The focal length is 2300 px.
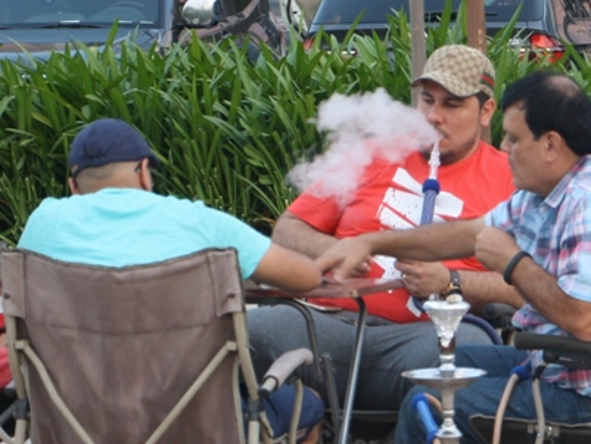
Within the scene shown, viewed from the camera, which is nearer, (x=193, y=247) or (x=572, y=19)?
(x=193, y=247)

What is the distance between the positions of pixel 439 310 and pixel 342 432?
0.66 meters

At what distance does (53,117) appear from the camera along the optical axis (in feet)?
43.1

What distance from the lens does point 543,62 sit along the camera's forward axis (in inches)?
517

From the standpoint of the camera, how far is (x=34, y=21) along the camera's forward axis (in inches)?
583

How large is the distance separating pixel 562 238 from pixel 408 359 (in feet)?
2.22

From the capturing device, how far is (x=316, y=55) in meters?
13.2

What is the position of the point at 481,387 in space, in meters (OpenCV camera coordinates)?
(0.46, 0.41, 5.76)

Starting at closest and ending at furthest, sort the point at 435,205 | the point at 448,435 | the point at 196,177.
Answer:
1. the point at 448,435
2. the point at 435,205
3. the point at 196,177

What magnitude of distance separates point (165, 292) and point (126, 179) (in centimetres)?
57

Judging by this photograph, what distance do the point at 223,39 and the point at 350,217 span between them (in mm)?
7972

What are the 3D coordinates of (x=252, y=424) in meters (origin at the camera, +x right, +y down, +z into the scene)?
(-0.10, 0.47, 5.35)

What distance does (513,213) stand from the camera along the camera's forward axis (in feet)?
19.2

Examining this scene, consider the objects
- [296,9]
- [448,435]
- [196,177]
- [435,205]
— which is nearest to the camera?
[448,435]

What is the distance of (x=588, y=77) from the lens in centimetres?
1346

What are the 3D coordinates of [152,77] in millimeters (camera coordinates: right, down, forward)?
(-821, -830, 13239)

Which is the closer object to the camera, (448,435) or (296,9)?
(448,435)

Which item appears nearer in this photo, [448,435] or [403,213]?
[448,435]

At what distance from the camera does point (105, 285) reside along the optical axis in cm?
527

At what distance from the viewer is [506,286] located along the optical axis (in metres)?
6.10

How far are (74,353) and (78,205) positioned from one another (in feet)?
1.47

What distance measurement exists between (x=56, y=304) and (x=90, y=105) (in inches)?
310

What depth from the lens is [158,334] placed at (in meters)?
5.28
